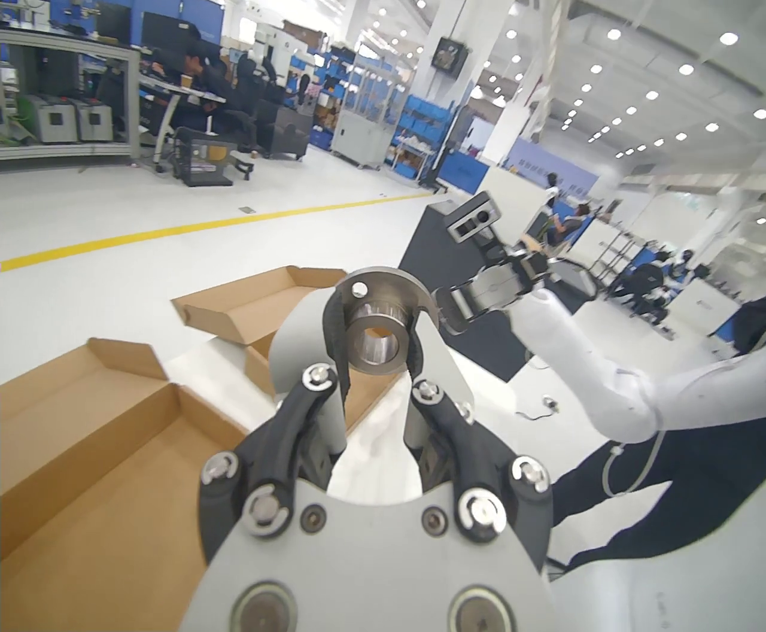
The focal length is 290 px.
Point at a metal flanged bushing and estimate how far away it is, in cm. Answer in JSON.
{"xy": [381, 299], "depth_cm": 12.8}
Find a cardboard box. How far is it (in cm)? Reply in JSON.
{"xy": [105, 448], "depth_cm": 31.2}
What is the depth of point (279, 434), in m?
0.074
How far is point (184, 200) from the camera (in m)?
2.306
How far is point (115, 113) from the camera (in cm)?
225.0
